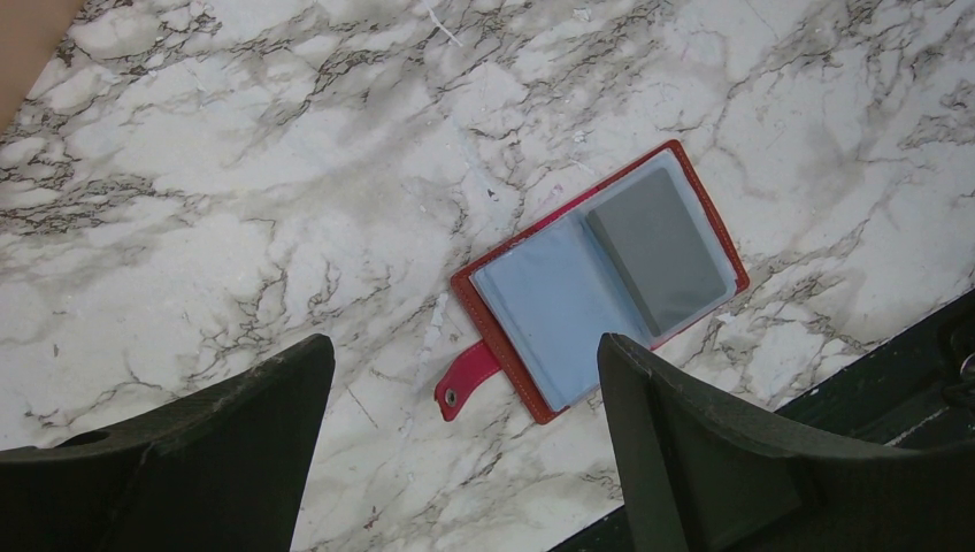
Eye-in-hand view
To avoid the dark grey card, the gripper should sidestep left.
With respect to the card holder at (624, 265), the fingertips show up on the left side of the frame.
